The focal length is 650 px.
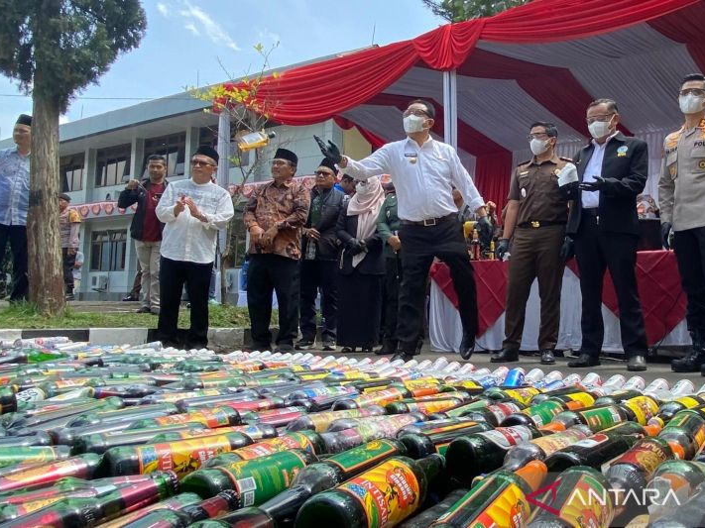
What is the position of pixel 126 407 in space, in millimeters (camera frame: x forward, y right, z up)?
(2242, -781, -496)

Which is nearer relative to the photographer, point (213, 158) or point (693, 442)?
point (693, 442)

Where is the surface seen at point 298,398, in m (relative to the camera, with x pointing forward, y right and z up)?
(2.37, -0.20, -0.49)

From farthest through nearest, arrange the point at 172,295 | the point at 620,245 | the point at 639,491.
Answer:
the point at 172,295 → the point at 620,245 → the point at 639,491

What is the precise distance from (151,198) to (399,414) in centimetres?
595

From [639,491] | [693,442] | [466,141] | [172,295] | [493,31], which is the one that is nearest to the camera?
[639,491]

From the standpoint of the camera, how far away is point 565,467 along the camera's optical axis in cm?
135

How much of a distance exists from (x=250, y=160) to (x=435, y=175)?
14428mm

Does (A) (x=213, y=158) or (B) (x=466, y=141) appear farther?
(B) (x=466, y=141)

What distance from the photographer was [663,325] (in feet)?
16.1

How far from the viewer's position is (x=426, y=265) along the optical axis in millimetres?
4648

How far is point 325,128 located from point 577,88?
9.13 metres

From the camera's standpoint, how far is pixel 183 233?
5.25m

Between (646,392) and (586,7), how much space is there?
15.3 feet

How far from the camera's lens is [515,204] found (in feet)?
16.4

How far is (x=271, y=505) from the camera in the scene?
120 cm

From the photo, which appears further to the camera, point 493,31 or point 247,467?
point 493,31

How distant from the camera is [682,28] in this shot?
696 centimetres

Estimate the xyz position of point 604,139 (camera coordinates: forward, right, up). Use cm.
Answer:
(450, 173, 86)

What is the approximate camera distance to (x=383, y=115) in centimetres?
976

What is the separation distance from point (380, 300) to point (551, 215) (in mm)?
1835

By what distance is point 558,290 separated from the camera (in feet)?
15.7

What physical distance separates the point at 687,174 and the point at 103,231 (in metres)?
24.3
